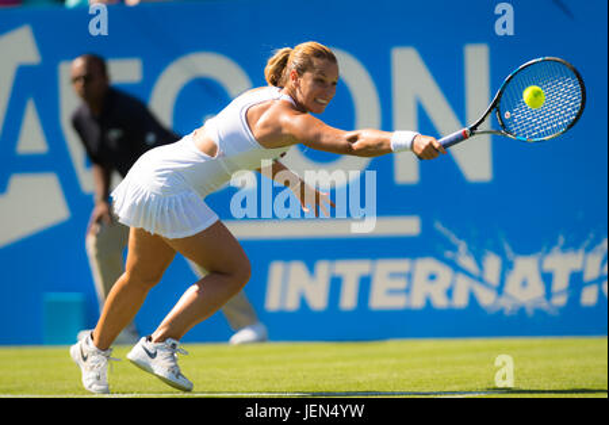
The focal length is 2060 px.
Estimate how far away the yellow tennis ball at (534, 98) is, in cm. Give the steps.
Edge pixels: (534, 85), (534, 109)
Physical span ~ 9.7 cm
Span in pixels = 109 - 85 = 24 px
Distance = focal length * physical span / span in pixels = 2060 * 9.7 / 24 = 832.6 cm
